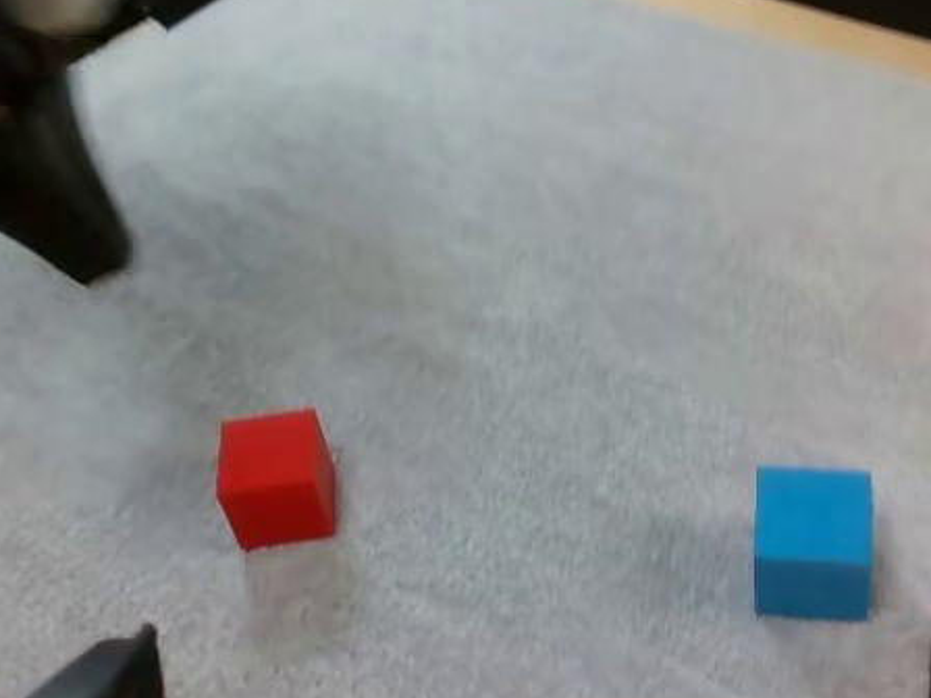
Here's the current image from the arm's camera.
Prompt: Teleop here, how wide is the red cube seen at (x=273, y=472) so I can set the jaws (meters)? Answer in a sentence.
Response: The estimated width of the red cube seen at (x=273, y=472) is 0.046 meters.

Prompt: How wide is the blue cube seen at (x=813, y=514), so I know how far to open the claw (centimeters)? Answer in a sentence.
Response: Measured across, the blue cube seen at (x=813, y=514) comes to 3.9 centimeters.

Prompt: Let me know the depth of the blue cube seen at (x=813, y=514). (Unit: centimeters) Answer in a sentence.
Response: The camera is separated from the blue cube seen at (x=813, y=514) by 45.1 centimeters.

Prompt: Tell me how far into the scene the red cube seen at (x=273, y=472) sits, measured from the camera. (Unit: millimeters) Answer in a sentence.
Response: Looking through the camera, the red cube seen at (x=273, y=472) is about 498 millimeters away.

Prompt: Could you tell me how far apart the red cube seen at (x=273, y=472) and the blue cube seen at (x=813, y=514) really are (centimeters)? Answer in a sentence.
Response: Taking depth into account, the red cube seen at (x=273, y=472) and the blue cube seen at (x=813, y=514) are 20.5 centimeters apart.

